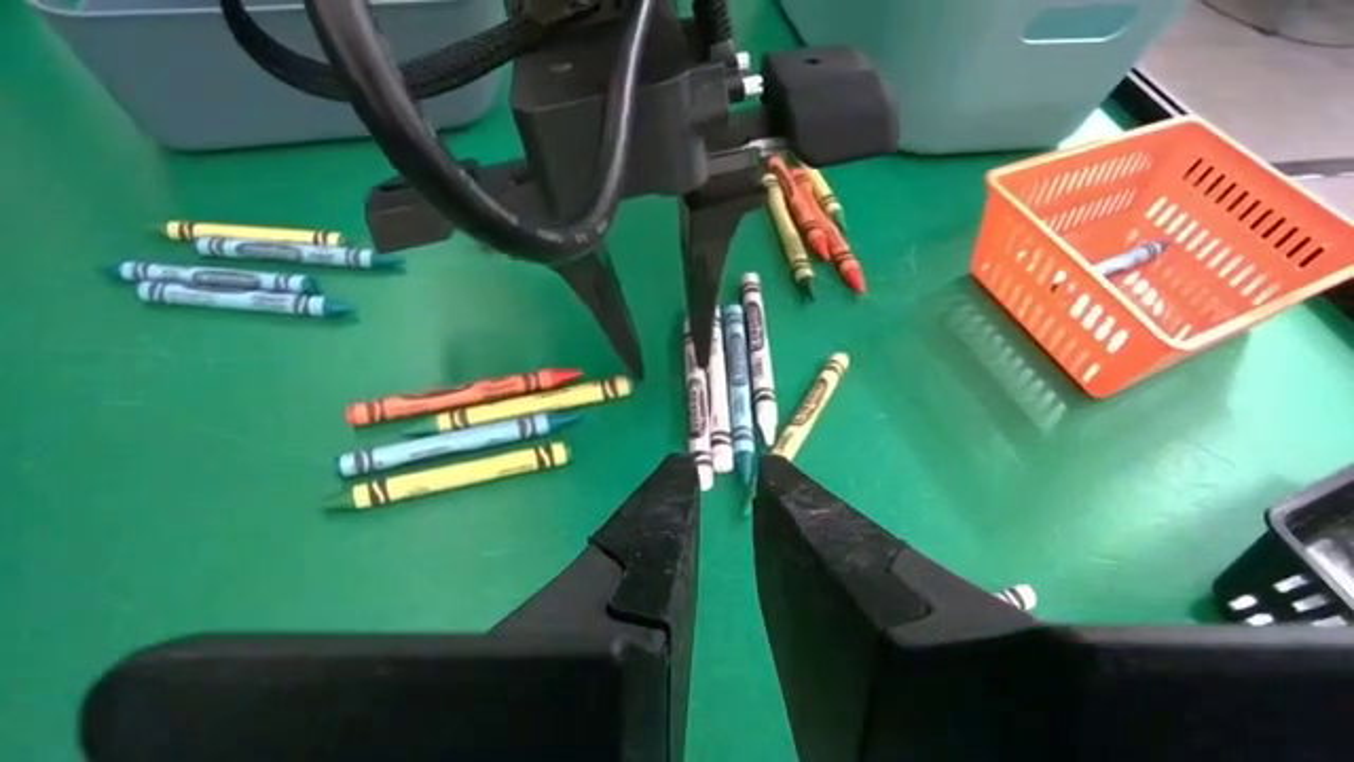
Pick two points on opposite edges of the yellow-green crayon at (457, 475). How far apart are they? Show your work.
Actual size: about 8.7 cm
Edges: (334, 502), (567, 452)
Apparent size = sqrt((567 - 334)^2 + (502 - 452)^2) = 238 px
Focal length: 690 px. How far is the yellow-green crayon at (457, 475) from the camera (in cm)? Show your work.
Distance = focal length * actual size / apparent size = 690 * 8.7 / 238 = 25.2 cm
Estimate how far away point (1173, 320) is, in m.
0.348
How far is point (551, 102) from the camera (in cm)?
17.5
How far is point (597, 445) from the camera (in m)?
0.276
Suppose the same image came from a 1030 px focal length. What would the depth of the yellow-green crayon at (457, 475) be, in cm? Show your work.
Distance = focal length * actual size / apparent size = 1030 * 8.7 / 238 = 37.7 cm
